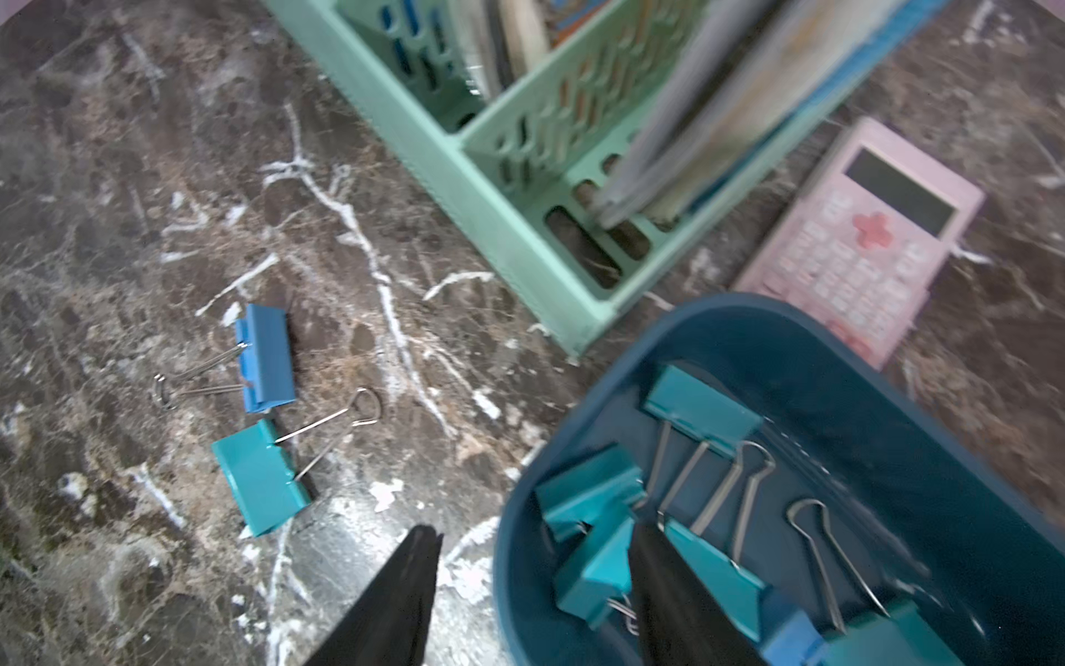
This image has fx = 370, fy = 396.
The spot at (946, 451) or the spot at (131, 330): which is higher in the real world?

The spot at (946, 451)

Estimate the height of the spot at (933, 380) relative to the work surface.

About 0.000 m

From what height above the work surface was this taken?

About 0.211 m

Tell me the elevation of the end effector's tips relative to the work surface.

About 0.109 m

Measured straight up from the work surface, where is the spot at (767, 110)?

About 0.102 m

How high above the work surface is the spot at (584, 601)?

About 0.023 m

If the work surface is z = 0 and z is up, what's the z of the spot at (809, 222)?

About 0.017 m

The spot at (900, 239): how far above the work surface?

About 0.015 m

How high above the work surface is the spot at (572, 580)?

About 0.023 m

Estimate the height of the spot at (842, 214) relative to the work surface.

About 0.016 m

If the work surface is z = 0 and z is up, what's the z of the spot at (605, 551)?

About 0.025 m

